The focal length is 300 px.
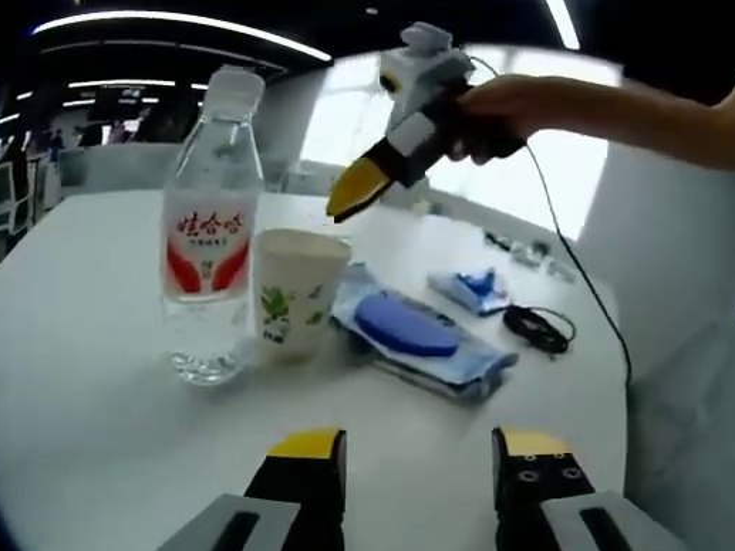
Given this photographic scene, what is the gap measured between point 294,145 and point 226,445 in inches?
184.72

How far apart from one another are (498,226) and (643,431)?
97.71 inches

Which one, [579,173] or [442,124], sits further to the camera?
[579,173]

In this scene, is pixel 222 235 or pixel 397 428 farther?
pixel 397 428

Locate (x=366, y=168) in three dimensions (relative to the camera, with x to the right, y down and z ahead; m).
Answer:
(-0.003, -0.081, 0.218)

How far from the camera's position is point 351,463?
0.134 m

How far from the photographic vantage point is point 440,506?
11.4 cm

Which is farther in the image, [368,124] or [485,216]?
[368,124]

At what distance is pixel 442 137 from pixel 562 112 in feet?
0.376

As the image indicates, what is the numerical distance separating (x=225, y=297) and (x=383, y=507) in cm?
13.2

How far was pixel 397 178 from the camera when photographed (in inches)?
8.78

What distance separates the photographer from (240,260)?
0.149 m

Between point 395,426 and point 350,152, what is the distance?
3.752 meters

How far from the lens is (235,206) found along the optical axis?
13.5cm

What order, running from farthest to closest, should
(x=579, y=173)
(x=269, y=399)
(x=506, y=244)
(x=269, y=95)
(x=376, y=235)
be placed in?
(x=269, y=95) → (x=579, y=173) → (x=506, y=244) → (x=376, y=235) → (x=269, y=399)

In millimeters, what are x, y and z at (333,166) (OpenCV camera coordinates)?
(-456, -1373, 3636)

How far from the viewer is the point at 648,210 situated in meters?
1.502

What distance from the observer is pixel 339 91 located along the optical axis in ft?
11.949

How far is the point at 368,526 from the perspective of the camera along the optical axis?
100mm

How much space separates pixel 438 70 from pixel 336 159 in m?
3.760

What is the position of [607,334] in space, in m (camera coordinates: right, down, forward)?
(0.465, 0.107, 0.443)

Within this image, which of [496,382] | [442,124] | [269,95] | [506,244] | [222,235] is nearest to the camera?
[222,235]

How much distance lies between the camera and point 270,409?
15.8 cm
